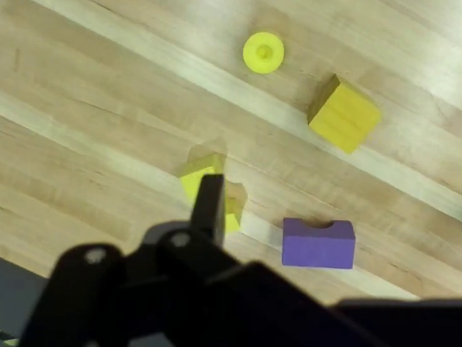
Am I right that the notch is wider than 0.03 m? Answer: Yes
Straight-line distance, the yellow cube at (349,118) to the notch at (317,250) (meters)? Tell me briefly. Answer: Approximately 0.150 m.
